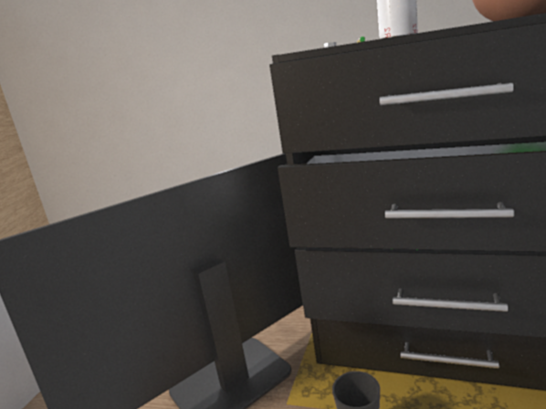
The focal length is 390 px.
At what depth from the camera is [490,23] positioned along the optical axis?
20.33 inches

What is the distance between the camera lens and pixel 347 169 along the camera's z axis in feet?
1.878

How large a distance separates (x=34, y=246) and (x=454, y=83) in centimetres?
62.4

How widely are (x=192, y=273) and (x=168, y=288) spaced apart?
49 mm

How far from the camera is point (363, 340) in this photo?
0.765 m

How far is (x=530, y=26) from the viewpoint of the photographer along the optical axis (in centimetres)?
45.3

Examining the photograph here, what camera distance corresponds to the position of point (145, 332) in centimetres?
70.2

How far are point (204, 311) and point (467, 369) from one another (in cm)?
49.9

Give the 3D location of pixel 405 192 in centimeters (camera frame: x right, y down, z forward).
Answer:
(19.2, -1.8, 55.3)

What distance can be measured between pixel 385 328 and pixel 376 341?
0.039m

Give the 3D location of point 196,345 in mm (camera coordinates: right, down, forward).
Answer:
(-145, 270, 770)

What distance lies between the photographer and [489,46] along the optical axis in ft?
1.561

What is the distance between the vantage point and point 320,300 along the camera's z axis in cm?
69.6

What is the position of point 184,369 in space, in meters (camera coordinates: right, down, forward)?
(-0.165, 0.311, 0.763)

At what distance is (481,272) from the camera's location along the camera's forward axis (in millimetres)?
574

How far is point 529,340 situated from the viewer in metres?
0.645
